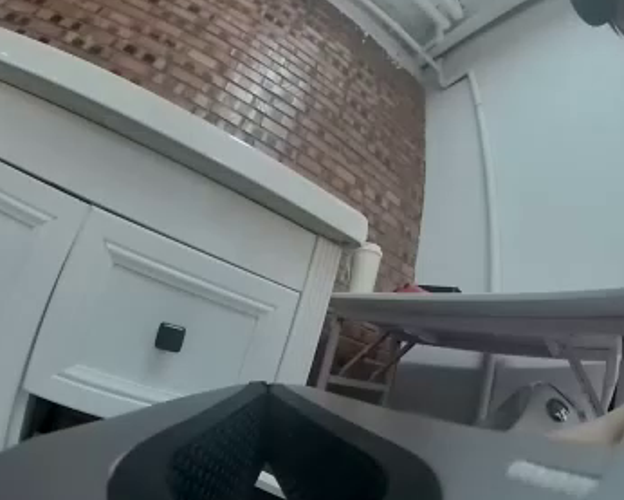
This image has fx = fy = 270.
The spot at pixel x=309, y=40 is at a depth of 127.7 centimetres.
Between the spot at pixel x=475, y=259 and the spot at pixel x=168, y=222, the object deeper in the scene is the spot at pixel x=475, y=259.
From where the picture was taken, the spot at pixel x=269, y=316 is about 35.5 centimetres away.
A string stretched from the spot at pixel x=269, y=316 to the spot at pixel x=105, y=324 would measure 20.5 centimetres.
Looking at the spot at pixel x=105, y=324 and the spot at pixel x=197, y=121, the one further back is the spot at pixel x=197, y=121.
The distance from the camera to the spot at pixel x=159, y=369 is 26.7 centimetres.
